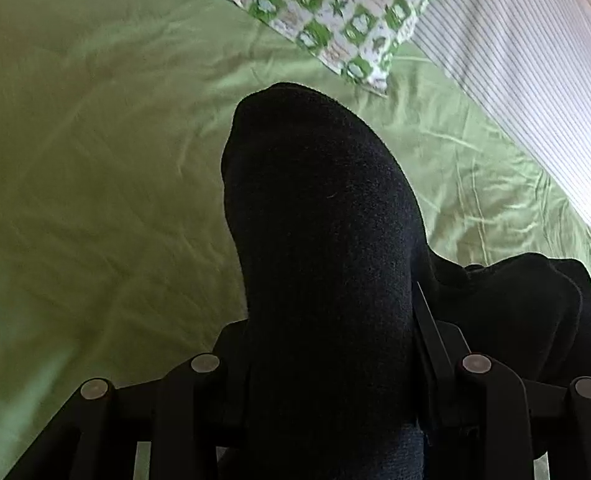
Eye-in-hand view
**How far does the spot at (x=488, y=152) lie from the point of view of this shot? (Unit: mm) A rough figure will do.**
Approximately 564 millimeters.

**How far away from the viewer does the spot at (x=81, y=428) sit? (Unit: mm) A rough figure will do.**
I'd say 65 millimeters.

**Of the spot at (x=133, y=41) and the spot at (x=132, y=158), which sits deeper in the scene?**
The farther one is the spot at (x=133, y=41).

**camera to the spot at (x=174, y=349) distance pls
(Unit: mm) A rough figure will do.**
Around 188 millimeters.

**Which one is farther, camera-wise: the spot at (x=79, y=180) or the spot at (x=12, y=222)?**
The spot at (x=79, y=180) is the more distant one.

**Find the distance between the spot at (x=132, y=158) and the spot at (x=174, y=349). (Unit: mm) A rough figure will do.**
I get 125 millimeters.

